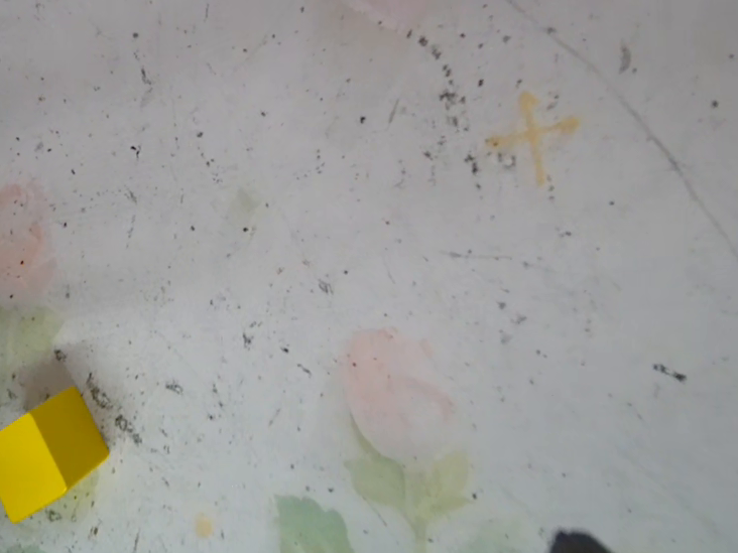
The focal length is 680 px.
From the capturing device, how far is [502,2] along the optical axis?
0.216 metres

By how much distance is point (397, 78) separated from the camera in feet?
0.732

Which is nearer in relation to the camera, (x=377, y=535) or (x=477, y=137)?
(x=477, y=137)

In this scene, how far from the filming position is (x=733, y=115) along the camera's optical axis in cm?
21.3

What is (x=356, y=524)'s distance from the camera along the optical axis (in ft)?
0.815

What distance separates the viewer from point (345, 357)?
24.0 centimetres

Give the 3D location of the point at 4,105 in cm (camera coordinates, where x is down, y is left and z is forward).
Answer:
(-6.4, 14.8, 24.5)

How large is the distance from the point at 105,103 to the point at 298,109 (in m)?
0.077

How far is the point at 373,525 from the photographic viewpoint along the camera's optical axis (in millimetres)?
247

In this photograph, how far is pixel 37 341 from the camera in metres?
0.258

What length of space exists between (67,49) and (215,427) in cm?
14.6

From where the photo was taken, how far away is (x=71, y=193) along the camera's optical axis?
0.247m

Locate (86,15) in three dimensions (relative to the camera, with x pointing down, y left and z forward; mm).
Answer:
(-93, 108, 234)

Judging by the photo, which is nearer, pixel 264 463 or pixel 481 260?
pixel 481 260

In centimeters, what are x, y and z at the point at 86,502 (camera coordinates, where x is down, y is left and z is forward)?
(8.4, 11.4, 26.5)

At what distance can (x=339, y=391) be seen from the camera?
0.794 feet

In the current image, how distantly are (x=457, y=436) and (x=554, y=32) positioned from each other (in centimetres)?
12.2

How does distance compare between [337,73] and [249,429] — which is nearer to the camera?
[337,73]

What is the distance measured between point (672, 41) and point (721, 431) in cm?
10.5

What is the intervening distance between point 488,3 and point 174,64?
108 mm

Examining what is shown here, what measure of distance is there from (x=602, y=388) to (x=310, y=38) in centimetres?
13.6
